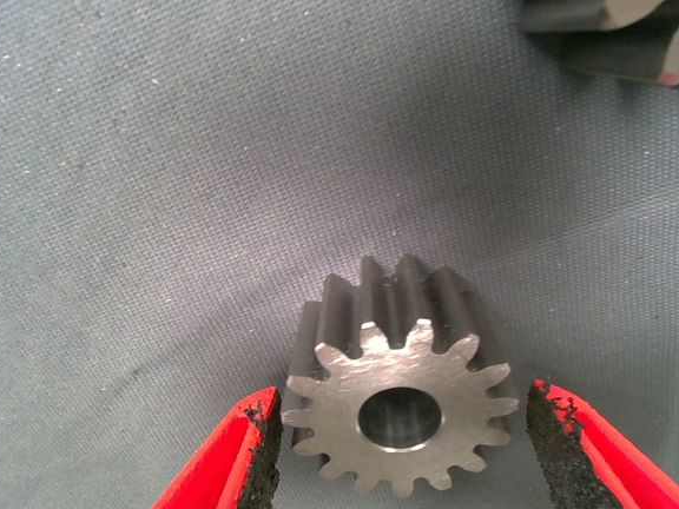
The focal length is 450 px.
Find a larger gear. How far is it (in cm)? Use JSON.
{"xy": [389, 382], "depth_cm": 7.6}
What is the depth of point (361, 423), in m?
0.082
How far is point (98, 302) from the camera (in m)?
0.094
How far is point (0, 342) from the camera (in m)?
0.097
